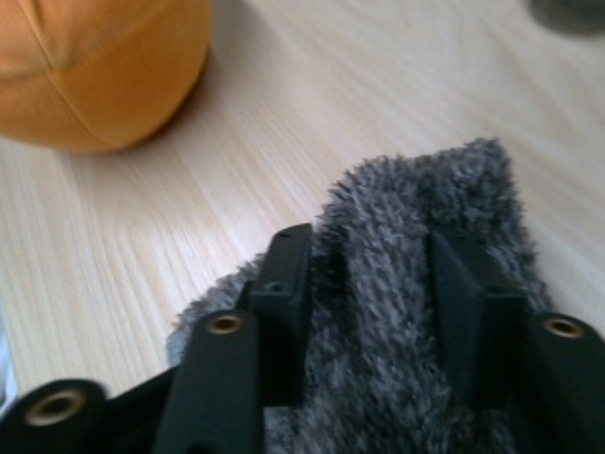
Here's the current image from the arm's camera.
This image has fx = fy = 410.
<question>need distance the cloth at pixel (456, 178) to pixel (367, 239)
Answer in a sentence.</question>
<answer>distance from the cloth at pixel (456, 178) to pixel (367, 239) is roughly 29 millimeters</answer>
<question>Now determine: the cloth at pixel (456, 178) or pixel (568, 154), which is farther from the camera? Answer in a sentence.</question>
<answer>Looking at the cloth at pixel (456, 178) and pixel (568, 154), the one further back is pixel (568, 154).</answer>
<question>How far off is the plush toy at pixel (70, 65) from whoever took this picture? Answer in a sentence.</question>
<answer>From the viewpoint of this photo, the plush toy at pixel (70, 65) is 147 millimeters away.</answer>
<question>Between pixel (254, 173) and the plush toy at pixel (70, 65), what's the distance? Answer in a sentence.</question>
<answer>The straight-line distance between pixel (254, 173) and the plush toy at pixel (70, 65) is 79 millimeters.</answer>
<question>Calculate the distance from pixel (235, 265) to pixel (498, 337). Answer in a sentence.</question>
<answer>A string stretched from pixel (235, 265) to pixel (498, 337) would measure 120 millimeters.</answer>
